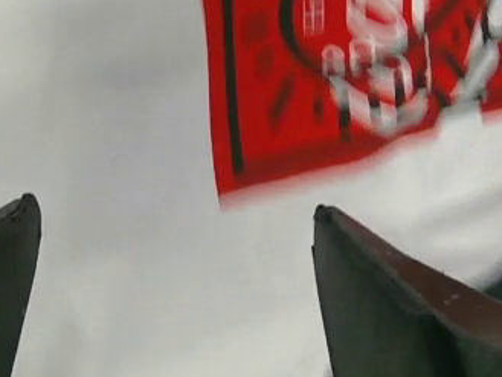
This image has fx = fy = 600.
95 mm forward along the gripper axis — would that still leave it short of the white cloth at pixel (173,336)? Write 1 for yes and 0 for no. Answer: 0
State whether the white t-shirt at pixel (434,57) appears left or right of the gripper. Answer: Right, I think.
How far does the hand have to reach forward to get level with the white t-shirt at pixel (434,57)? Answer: 18.0 cm along the approach axis.
